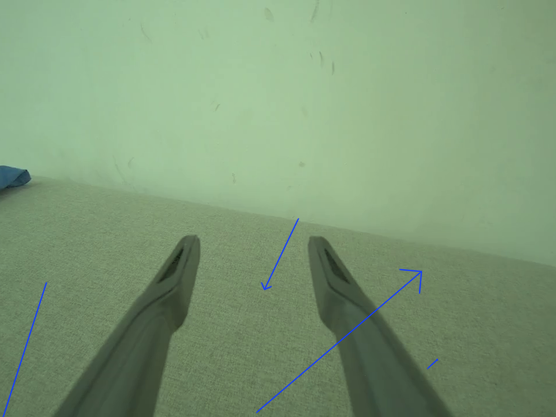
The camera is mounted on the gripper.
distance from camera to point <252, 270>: 30.6 cm
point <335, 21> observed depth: 39.1 cm
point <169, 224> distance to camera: 37.8 cm
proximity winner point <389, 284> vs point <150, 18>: point <389, 284>
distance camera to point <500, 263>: 39.0 cm
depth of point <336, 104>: 44.0 cm
